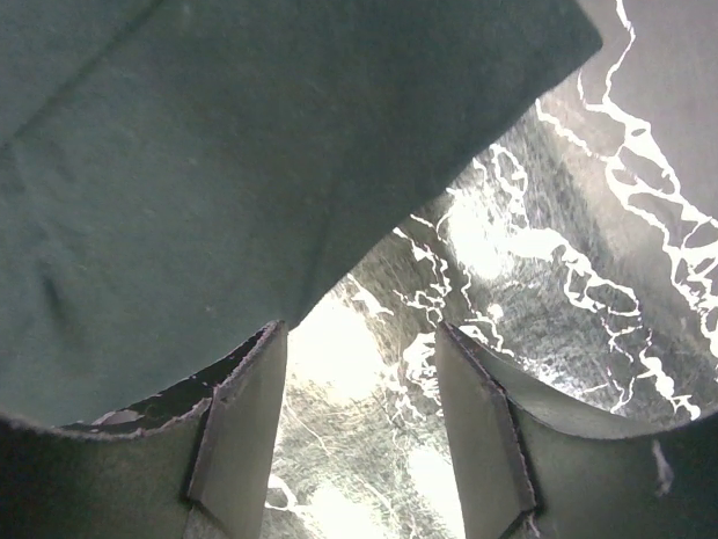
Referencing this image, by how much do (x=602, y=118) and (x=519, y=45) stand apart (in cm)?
4.9

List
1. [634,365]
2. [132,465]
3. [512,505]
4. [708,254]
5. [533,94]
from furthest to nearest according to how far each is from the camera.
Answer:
[634,365]
[708,254]
[533,94]
[512,505]
[132,465]

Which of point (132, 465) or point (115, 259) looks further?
point (115, 259)

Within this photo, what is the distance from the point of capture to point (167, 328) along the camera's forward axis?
0.828 feet

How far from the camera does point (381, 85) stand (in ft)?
0.647

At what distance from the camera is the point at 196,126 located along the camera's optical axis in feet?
0.686

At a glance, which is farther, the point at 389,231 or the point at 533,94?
the point at 389,231

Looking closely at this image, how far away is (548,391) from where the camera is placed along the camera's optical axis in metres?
0.090

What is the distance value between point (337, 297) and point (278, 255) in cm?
3.7

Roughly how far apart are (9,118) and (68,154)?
3.0 cm

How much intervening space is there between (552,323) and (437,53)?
0.144m

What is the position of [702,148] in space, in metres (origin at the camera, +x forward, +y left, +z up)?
(0.197, -0.152, 0.053)

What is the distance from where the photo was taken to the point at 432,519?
29.3cm

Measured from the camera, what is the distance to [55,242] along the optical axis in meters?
0.237

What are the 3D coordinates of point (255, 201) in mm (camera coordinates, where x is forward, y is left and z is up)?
(221, 50, 33)

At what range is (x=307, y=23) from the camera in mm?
190

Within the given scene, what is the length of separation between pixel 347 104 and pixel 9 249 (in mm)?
195

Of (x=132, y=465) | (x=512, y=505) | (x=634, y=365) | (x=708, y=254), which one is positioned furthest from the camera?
(x=634, y=365)

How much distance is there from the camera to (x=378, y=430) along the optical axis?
26.8 cm

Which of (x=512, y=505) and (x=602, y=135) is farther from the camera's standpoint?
(x=602, y=135)

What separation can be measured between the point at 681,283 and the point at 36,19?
12.67 inches

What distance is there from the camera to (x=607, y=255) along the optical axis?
219mm

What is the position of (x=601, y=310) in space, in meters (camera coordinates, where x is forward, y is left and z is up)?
(0.230, -0.125, -0.021)
